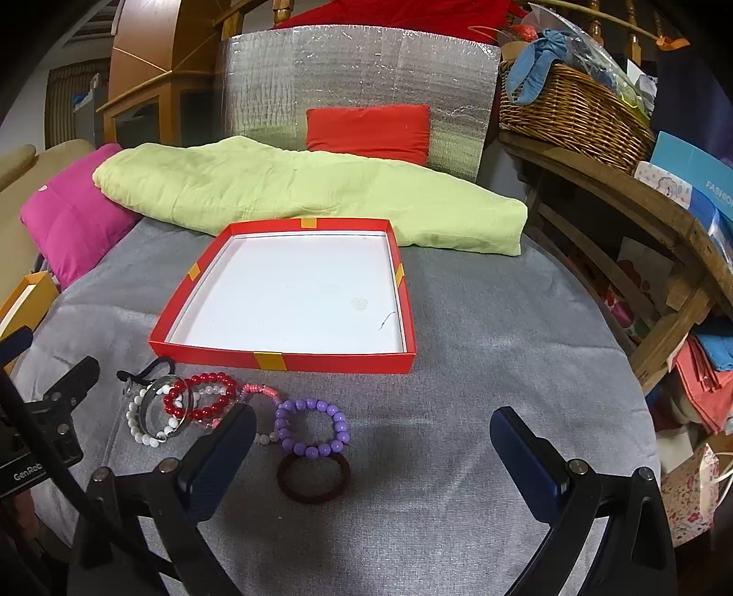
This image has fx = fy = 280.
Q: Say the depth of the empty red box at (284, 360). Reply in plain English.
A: In camera coordinates, the empty red box at (284, 360) has a depth of 0.230 metres.
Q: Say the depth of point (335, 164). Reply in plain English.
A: In camera coordinates, point (335, 164) has a depth of 0.468 metres.
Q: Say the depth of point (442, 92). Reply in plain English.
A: In camera coordinates, point (442, 92) has a depth of 0.674 metres.
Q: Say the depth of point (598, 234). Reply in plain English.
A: In camera coordinates, point (598, 234) has a depth of 0.630 metres.
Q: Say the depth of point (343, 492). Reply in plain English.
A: In camera coordinates, point (343, 492) has a depth of 0.171 metres.
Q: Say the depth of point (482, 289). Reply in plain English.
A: In camera coordinates, point (482, 289) has a depth of 0.378 metres.
